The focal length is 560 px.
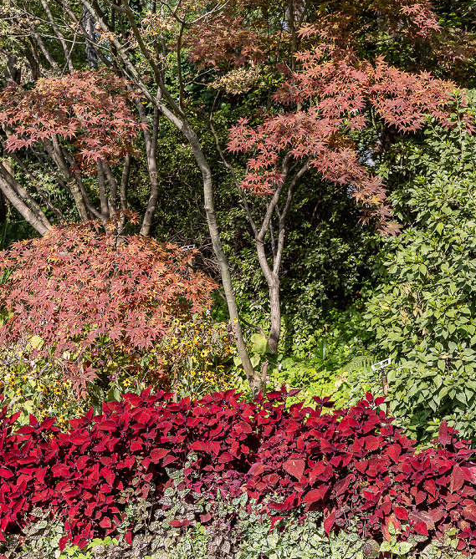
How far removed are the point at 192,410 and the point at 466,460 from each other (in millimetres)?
1397

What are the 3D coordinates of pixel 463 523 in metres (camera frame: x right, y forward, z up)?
(0.96, 2.39, -1.04)

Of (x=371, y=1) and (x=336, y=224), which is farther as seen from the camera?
(x=336, y=224)

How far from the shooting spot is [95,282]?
4054 millimetres

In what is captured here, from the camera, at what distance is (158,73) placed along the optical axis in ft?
13.6

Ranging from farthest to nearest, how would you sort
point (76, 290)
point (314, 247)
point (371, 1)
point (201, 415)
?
point (314, 247) > point (371, 1) > point (76, 290) > point (201, 415)

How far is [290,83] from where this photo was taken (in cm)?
483

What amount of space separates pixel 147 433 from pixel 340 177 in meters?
2.41

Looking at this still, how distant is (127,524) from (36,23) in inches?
203

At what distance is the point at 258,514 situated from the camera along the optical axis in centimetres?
267

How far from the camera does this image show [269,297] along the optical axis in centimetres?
611

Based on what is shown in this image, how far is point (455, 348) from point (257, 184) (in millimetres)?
2197

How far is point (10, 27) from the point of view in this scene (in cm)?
531

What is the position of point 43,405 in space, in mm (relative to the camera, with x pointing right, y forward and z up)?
(-1440, 4151, -937)

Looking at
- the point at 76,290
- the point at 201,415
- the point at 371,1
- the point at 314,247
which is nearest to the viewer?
the point at 201,415

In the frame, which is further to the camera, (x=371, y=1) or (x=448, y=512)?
(x=371, y=1)

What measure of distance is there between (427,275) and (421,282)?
0.28ft

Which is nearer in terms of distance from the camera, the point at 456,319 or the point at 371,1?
the point at 456,319

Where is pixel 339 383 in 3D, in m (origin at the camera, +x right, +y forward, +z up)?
(0.86, 4.74, -0.88)

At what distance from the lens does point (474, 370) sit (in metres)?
3.31

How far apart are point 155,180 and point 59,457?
13.1 feet

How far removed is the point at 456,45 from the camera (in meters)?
4.81

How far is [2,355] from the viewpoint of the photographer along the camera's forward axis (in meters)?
4.60
